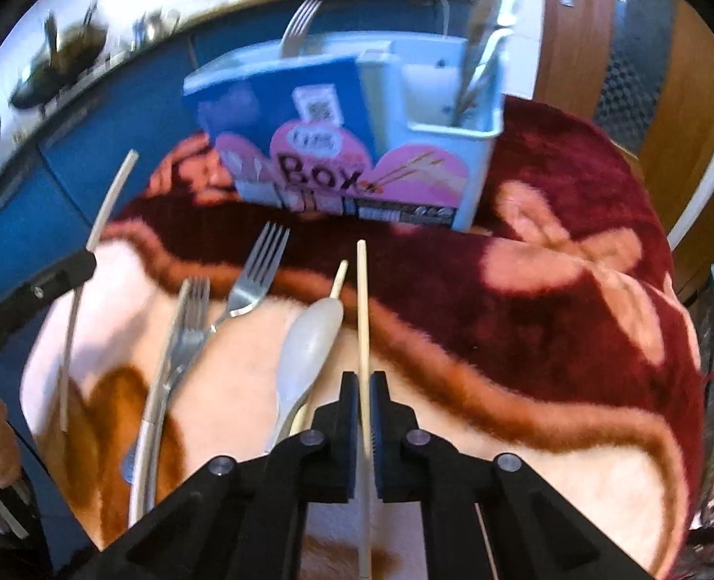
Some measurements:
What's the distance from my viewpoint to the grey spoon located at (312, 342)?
Approximately 5.0 in.

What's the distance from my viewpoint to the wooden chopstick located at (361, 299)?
Approximately 5.5 in.

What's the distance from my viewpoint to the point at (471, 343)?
Approximately 5.2 in.

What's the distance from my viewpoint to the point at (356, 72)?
Approximately 3.9 in.

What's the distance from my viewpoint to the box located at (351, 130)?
Approximately 5.1 in.

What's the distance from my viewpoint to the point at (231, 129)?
Approximately 5.9 in.

